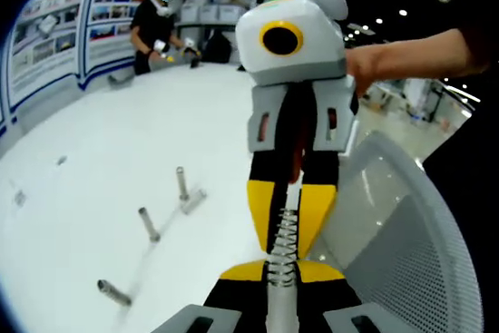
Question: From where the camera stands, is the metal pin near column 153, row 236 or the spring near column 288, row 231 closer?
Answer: The spring

